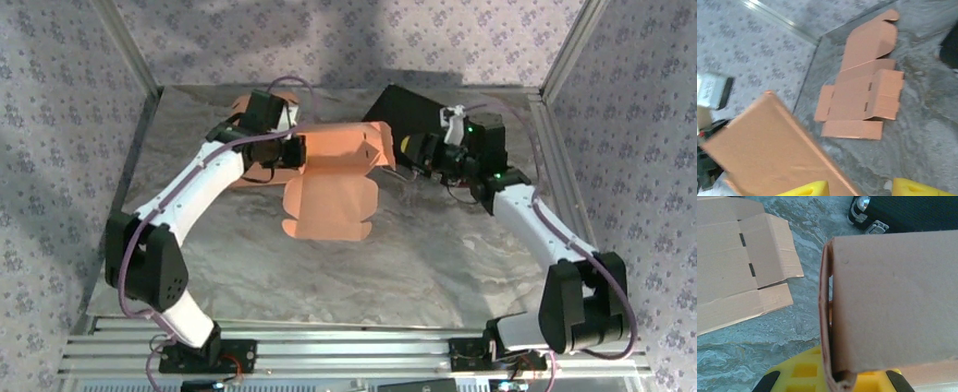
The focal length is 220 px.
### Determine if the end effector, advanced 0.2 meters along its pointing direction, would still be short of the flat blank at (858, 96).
yep

